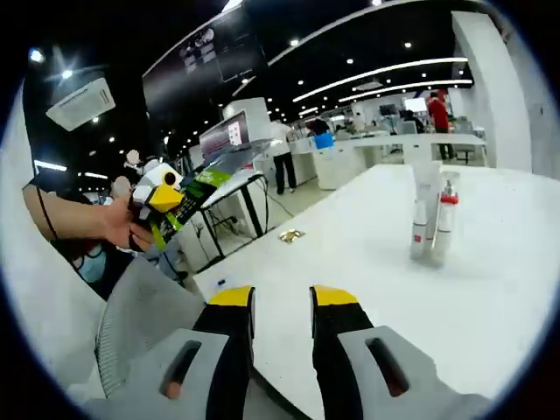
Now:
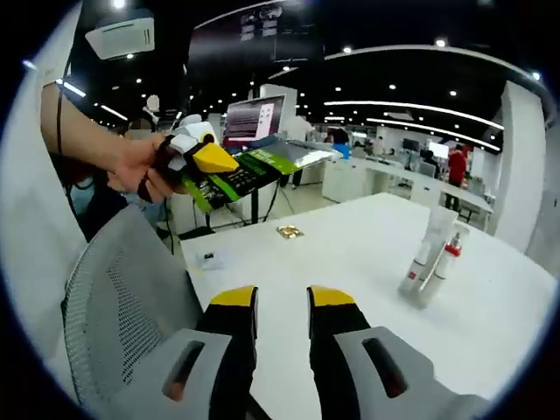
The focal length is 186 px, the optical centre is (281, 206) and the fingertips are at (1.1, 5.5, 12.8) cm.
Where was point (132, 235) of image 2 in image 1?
[145, 285]
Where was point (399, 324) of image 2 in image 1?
[418, 289]
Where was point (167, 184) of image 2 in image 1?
[149, 232]
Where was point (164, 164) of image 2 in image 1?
[137, 216]
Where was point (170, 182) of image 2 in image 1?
[149, 230]
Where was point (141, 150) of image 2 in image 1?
[118, 211]
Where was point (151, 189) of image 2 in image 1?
[139, 240]
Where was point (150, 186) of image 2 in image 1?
[136, 239]
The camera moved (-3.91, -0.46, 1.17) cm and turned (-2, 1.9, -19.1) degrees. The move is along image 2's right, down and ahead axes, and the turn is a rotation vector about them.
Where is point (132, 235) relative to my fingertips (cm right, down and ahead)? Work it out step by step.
In image 1: (145, 285)
Lens distortion: too large to triangulate
Depth ≈ 21.3 cm
Right of the camera ≈ -22.8 cm
Down from the camera ≈ 4.4 cm
From the fingertips = (right, down, depth) - fingertips = (-22.8, 4.4, 21.3) - (1.1, 5.5, 12.8) = (-23.9, -1.1, 8.5) cm
Between the fingers? no
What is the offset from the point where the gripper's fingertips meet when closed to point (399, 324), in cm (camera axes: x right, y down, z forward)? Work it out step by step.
In image 1: (418, 289)
Lens distortion: too large to triangulate
Depth ≈ 22.8 cm
Right of the camera ≈ 20.8 cm
Down from the camera ≈ 20.7 cm
From the fingertips = (right, down, depth) - fingertips = (20.8, 20.7, 22.8) - (1.1, 5.5, 12.8) = (19.7, 15.2, 10.0) cm
Between the fingers? no
